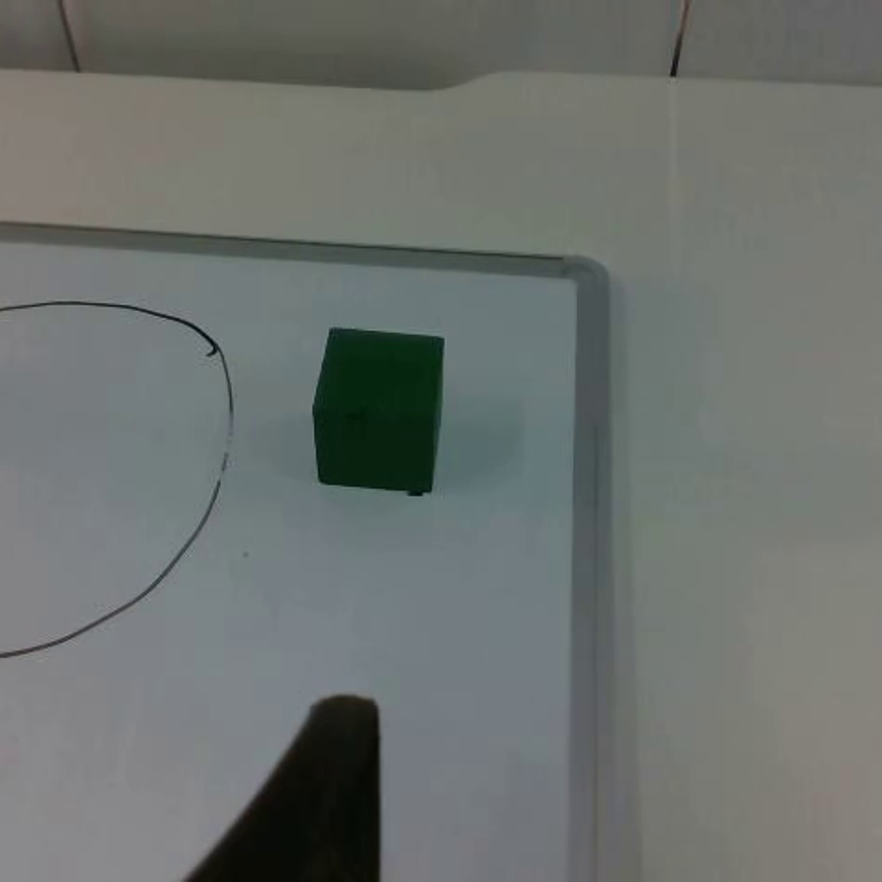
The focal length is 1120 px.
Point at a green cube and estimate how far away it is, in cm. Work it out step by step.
Pixel: (377, 408)
Endpoints: (369, 487), (385, 331)
Size in the image = √((385 - 369)² + (487 - 331)²) = 157 px
Physical size ≈ 6.7 cm
Depth = focal length × physical size / size in the image = 1120 × 6.7 / 157 = 47.8 cm
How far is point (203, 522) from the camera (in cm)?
47.3
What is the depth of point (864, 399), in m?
0.528
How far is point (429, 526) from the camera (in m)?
0.473
